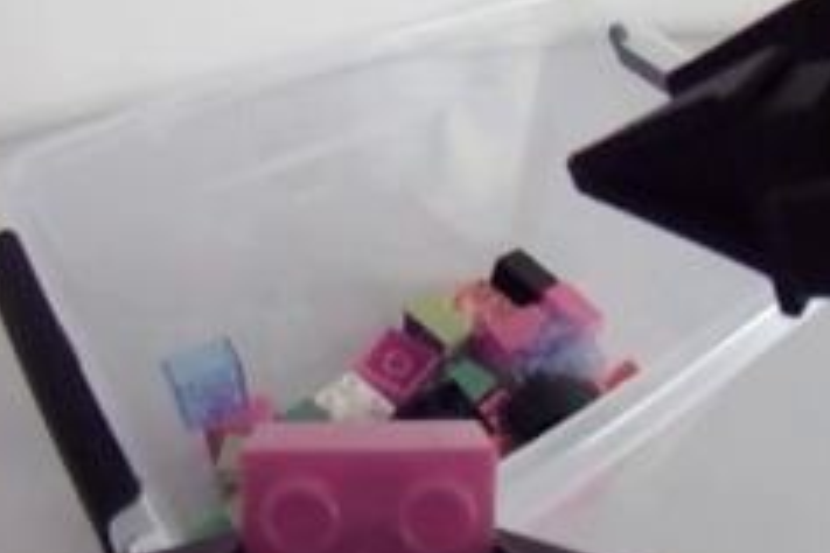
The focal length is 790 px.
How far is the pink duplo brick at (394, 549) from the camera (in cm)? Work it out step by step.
Real size ≈ 3.0 cm
Edge pixels: (243, 549), (492, 549)
Size in pixels = 492 − 243 = 249 px
Depth = focal length × real size / size in pixels = 790 × 3.0 / 249 = 9.5 cm
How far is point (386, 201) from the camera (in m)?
0.359
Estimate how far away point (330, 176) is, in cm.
33.0
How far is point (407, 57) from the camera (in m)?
0.315
